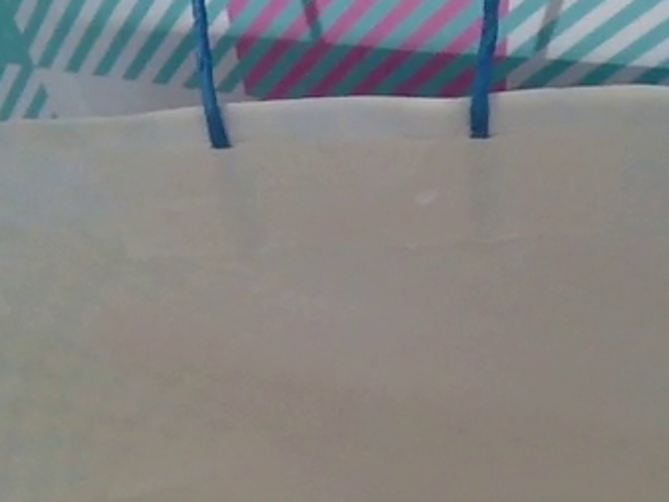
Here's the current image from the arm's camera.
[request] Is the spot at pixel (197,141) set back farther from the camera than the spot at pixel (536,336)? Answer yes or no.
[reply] no
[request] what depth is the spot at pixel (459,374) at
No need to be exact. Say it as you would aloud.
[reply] thirty-two centimetres
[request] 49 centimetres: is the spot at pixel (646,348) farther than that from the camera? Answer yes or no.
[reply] no
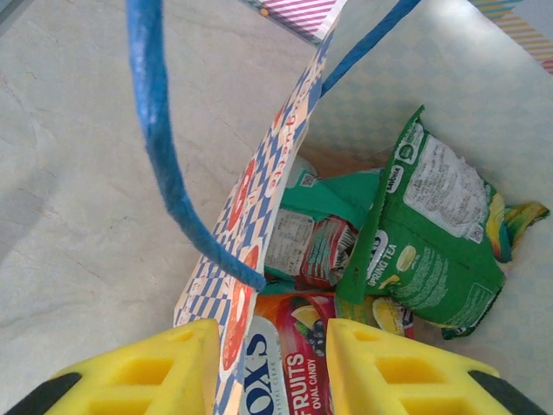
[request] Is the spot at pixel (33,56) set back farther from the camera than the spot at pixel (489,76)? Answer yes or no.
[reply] yes
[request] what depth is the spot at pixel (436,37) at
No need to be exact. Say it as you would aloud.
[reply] eighteen centimetres
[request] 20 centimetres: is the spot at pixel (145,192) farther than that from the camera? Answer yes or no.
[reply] yes
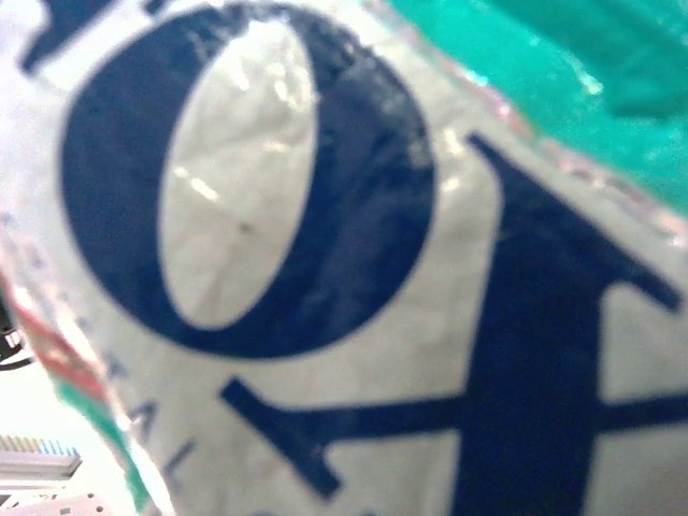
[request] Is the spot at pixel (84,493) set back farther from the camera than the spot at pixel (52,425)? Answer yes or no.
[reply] no
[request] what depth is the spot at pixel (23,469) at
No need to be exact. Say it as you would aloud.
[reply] sixty-six centimetres
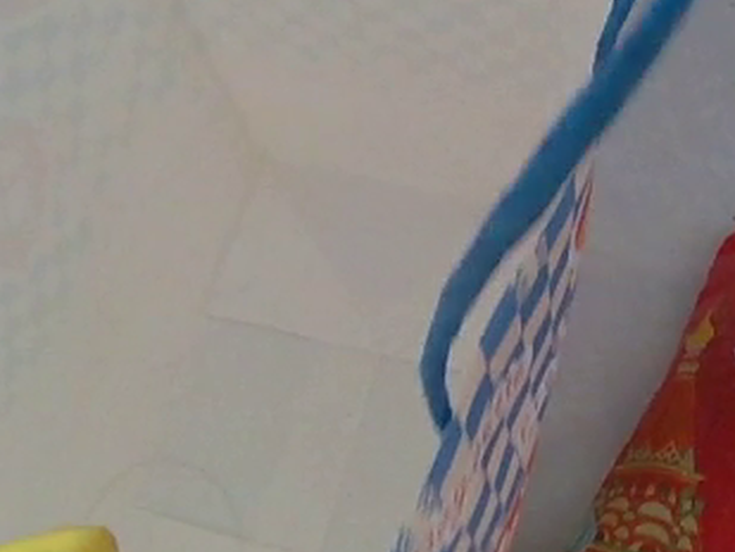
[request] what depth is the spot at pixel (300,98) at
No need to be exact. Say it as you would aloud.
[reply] forty-three centimetres
